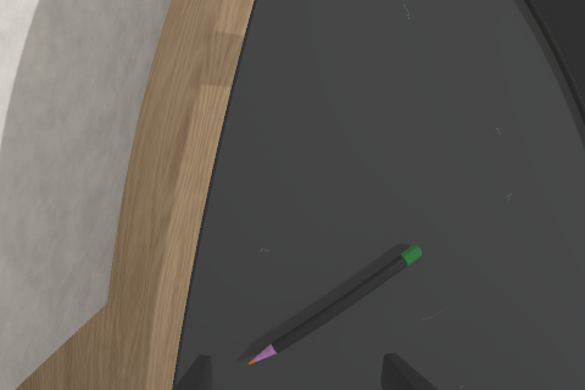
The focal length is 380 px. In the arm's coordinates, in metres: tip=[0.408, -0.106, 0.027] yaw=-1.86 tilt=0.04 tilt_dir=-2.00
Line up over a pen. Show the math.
Pen: at (340, 304)
Spot straight below the gripper: (279, 286)
Gap right in the picture ≈ 0.034 m
Gap up in the picture ≈ -0.009 m
Picture right, in the arm's axes = (cos(yaw), sin(yaw)) = (cos(-1.86), sin(-1.86)) = (-0.285, -0.958)
Picture up, in the arm's axes = (-sin(yaw), cos(yaw)) = (0.958, -0.285)
Move = gap right · picture right + gap up · picture up = 0.034 · (-0.285, -0.958) + (-0.009) · (0.958, -0.285) = (-0.018, -0.030) m
New position = tip + move = (0.408, -0.106) + (-0.018, -0.030) = (0.390, -0.136) m
Distance to move = √((-0.018)² + (-0.030)²) = 0.035 m
Already lined up (within 0.02 m)? 0.035 ≥ 0.02, so no
